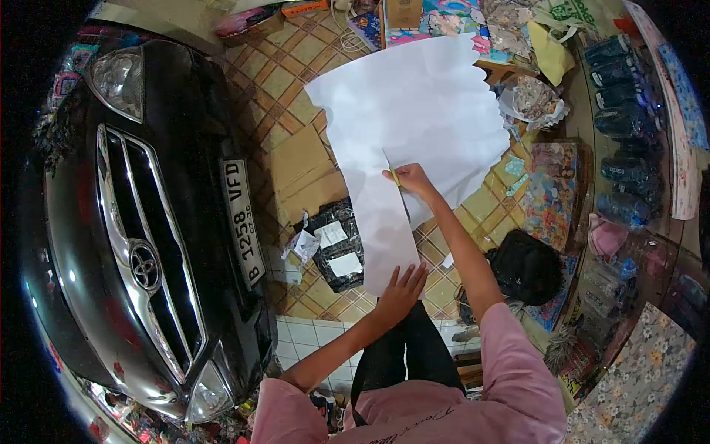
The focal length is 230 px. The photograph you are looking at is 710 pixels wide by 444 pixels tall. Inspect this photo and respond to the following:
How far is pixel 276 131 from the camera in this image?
3.483 feet

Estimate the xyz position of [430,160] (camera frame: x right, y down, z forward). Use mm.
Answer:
(156, -152, 559)

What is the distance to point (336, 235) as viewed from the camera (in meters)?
1.102

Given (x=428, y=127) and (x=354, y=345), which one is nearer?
(x=354, y=345)

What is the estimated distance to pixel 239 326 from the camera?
0.684 metres

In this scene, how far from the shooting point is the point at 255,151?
108.2 centimetres

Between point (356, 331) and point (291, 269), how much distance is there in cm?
95.8

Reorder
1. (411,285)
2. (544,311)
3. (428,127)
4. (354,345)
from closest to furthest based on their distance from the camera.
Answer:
1. (354,345)
2. (411,285)
3. (428,127)
4. (544,311)

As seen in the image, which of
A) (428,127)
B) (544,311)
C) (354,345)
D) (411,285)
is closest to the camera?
(354,345)

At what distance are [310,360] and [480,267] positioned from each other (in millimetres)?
357

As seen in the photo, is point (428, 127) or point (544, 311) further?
point (544, 311)

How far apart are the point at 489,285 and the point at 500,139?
43.2 centimetres

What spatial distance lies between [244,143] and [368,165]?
35.99 inches

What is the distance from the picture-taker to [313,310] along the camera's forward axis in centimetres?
130.8

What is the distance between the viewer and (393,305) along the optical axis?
41.2 cm

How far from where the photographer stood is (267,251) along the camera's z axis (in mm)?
1216

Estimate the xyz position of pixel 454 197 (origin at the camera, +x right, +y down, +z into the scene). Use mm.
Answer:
(280, -74, 717)

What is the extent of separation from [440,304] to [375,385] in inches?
32.98

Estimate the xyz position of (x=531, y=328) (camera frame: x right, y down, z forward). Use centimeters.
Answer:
(102.7, 68.6, 104.8)

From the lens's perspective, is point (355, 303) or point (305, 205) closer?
point (305, 205)

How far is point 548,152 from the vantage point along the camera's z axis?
82.2cm

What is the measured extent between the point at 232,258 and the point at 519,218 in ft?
4.495

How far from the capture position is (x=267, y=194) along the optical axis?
1135mm
